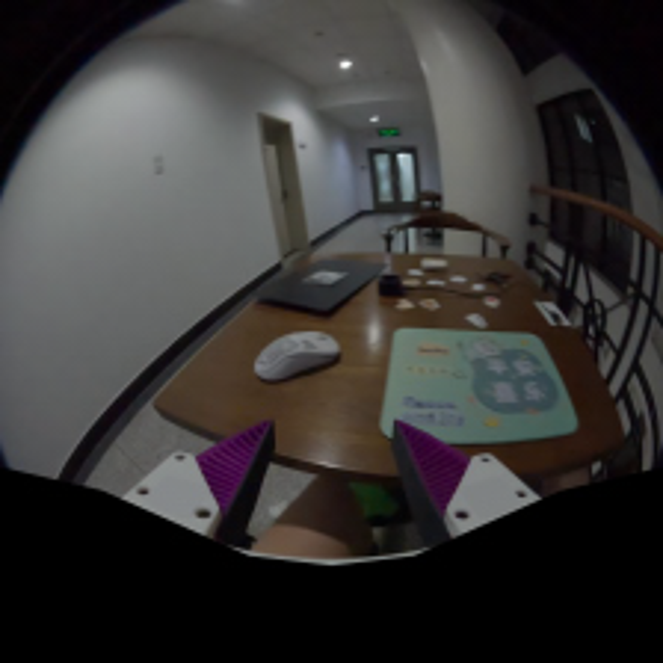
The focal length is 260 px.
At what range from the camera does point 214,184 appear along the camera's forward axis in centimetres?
221.1

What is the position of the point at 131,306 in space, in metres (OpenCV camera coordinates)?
(-1.537, -0.187, 1.534)

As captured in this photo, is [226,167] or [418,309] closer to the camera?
[418,309]

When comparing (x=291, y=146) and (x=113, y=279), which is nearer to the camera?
(x=113, y=279)

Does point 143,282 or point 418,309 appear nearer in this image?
point 418,309

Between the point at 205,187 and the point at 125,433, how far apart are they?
2339mm

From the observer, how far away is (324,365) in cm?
37.3

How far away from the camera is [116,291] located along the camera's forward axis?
138.1 centimetres

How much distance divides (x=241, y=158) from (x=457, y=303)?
3.176 meters

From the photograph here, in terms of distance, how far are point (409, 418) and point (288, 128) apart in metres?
4.700

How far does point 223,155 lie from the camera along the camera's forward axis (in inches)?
86.82

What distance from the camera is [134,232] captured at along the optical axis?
4.770 feet

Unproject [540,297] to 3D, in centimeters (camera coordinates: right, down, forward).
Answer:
(50.8, -8.1, 47.2)

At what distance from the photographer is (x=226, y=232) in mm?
2523

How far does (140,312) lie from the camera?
1623 mm

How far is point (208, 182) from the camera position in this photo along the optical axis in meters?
2.121

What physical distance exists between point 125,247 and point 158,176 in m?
0.707
